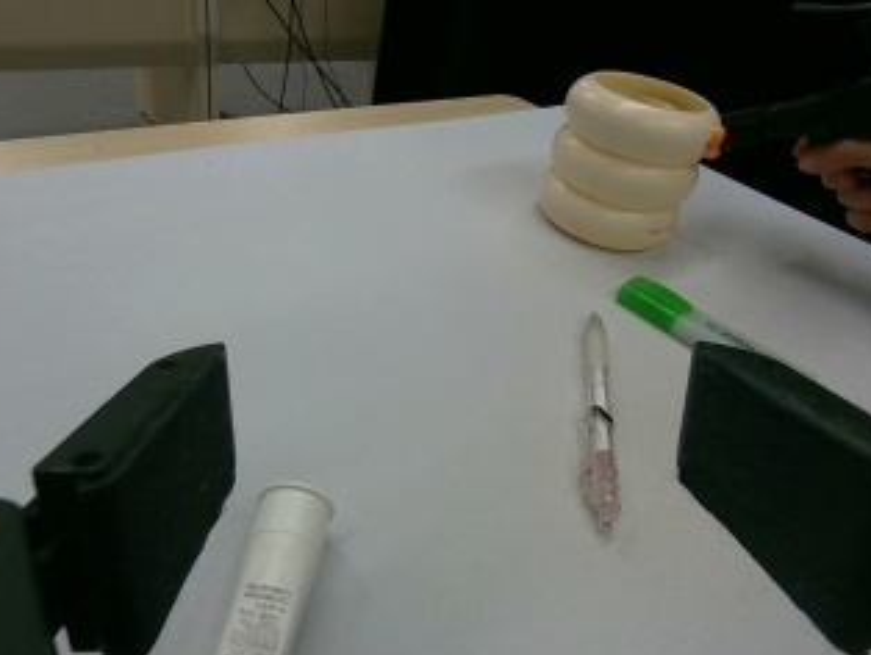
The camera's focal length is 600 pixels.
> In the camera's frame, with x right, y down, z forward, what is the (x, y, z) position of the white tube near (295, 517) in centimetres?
-3.6, 6.0, 19.3
